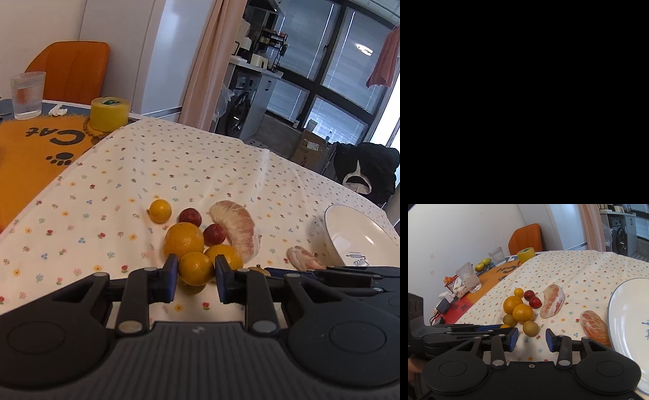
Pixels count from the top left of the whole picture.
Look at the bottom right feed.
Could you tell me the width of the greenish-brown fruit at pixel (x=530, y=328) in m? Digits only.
0.028

